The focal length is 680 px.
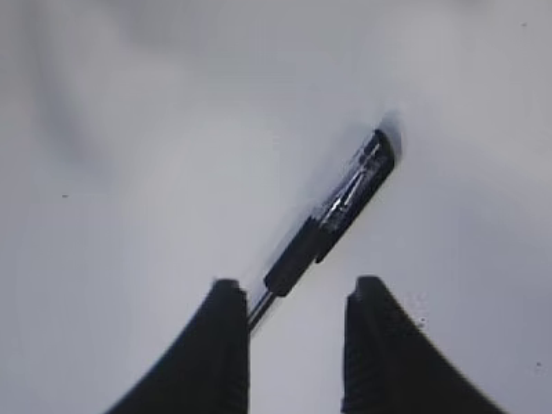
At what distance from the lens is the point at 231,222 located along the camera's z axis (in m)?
0.246

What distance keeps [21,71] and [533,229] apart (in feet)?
0.614

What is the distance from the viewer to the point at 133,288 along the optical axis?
0.866 ft

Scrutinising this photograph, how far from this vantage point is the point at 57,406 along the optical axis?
289 millimetres

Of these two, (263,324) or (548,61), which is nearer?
(548,61)

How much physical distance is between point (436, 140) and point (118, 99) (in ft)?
0.368

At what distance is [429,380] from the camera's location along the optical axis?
0.085 m

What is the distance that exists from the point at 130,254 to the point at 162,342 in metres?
0.037

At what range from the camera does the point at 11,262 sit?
0.273m

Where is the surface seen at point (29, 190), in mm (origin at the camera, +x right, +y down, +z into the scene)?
(-93, -7, 261)

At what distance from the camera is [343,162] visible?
0.230 metres

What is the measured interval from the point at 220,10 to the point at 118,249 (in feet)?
0.323

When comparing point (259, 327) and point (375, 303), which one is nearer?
point (375, 303)

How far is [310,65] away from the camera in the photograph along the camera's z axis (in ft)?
0.730

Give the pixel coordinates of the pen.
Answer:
(324, 225)

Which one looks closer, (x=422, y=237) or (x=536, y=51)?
(x=536, y=51)

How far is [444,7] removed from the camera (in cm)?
20.8

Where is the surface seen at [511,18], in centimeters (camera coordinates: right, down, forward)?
(7.3, -5.8, 20.4)
